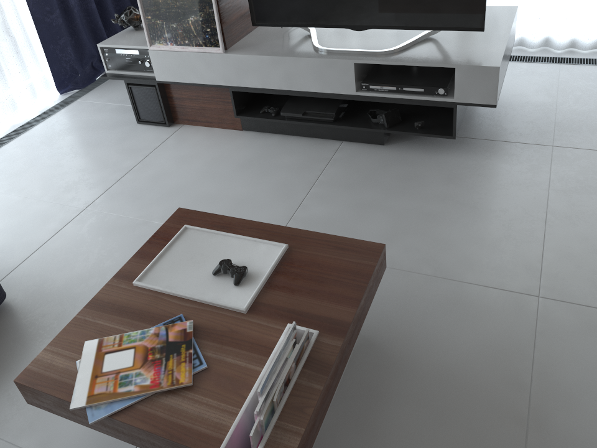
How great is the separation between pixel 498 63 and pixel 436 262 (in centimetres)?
95

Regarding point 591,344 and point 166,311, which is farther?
point 591,344

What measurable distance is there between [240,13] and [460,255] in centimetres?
181

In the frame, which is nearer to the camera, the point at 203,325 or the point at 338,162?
the point at 203,325

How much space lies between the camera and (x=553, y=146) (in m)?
2.72

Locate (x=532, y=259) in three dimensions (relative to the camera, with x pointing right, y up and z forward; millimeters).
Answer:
(896, -136, 2124)

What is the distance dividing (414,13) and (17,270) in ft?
7.10

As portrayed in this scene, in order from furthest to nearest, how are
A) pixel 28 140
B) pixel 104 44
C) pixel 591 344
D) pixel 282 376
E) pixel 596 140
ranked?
1. pixel 28 140
2. pixel 104 44
3. pixel 596 140
4. pixel 591 344
5. pixel 282 376

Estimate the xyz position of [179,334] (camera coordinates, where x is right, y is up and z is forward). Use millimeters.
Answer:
(-330, -304, 1559)

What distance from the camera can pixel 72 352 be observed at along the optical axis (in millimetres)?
1572

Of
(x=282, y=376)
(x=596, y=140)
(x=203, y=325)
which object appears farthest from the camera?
(x=596, y=140)

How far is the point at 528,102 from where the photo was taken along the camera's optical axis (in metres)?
3.11

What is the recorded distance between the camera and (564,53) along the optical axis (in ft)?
11.8

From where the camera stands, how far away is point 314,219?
2479 millimetres

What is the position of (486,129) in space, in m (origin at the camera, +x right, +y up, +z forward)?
(1.02, 0.51, 2.93)

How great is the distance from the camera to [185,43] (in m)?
2.97

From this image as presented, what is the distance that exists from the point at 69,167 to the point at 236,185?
106cm

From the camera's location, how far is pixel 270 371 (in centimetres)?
137

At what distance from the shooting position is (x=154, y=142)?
3.25 metres

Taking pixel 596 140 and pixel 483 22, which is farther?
pixel 596 140

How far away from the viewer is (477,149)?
9.13 ft

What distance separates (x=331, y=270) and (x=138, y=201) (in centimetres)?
141

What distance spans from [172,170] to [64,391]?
1667 mm
